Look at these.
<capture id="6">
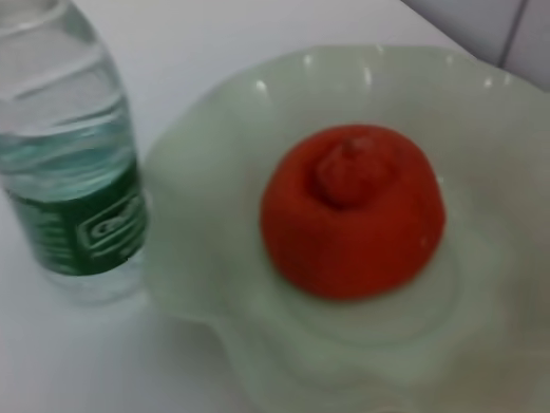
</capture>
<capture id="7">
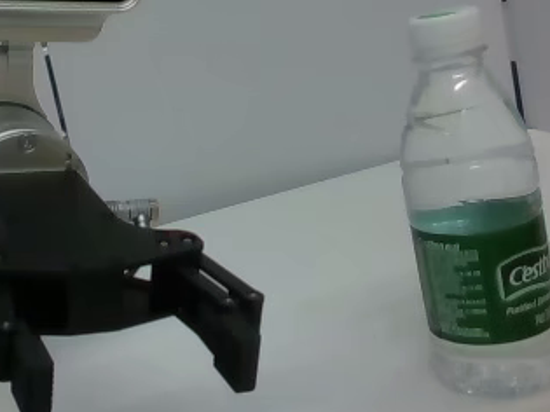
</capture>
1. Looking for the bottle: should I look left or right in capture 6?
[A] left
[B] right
[A]
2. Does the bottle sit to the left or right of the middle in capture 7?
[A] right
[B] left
[A]
